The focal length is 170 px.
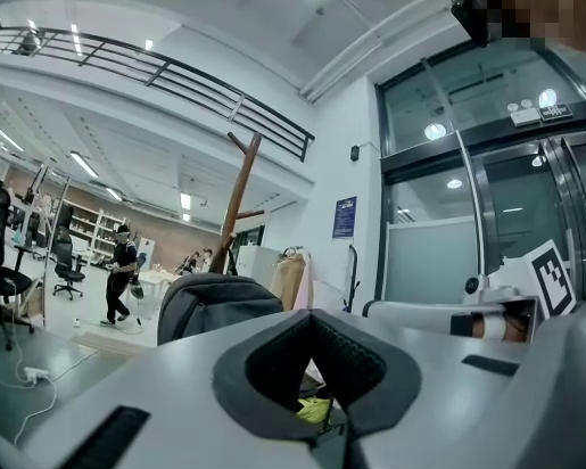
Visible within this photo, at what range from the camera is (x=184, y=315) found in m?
0.276

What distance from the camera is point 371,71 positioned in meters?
2.042

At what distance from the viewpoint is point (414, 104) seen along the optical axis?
5.696 feet

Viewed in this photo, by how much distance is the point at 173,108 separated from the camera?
1.493 meters

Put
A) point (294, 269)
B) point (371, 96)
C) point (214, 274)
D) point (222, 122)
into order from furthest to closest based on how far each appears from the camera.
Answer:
point (371, 96) > point (222, 122) > point (294, 269) > point (214, 274)

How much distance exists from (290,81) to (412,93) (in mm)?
2426

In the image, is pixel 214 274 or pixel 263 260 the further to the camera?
pixel 263 260

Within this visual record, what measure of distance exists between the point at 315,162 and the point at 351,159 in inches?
33.49

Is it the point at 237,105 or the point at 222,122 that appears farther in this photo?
the point at 237,105

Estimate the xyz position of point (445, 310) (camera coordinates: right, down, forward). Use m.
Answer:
(0.098, 0.051, 0.083)

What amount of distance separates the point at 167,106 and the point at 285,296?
7.980 feet

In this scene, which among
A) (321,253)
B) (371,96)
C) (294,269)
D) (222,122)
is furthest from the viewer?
(371,96)

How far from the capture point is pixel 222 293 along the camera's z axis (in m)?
0.371

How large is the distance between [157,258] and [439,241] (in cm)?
641.3

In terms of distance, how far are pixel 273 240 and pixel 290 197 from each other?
957 millimetres

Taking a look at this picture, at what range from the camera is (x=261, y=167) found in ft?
7.118

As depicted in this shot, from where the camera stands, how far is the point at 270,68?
8.580ft

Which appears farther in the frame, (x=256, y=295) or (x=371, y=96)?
(x=371, y=96)

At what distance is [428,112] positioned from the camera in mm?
1550

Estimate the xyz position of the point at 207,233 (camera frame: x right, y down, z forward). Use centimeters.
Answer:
(-287.9, -0.5, 554.9)

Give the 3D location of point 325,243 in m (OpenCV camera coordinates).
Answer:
(0.388, 0.103, 1.998)

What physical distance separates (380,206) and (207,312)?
191.5 centimetres

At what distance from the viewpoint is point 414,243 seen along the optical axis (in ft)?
4.842
